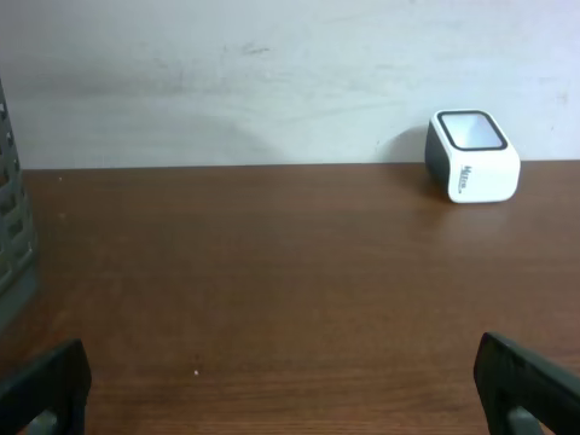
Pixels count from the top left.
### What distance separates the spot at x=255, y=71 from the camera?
22.3 inches

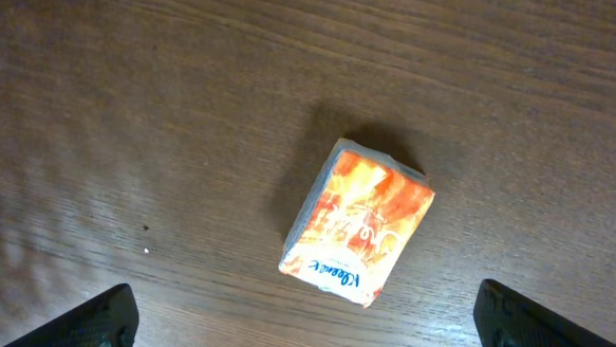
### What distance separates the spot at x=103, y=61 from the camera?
7.3 inches

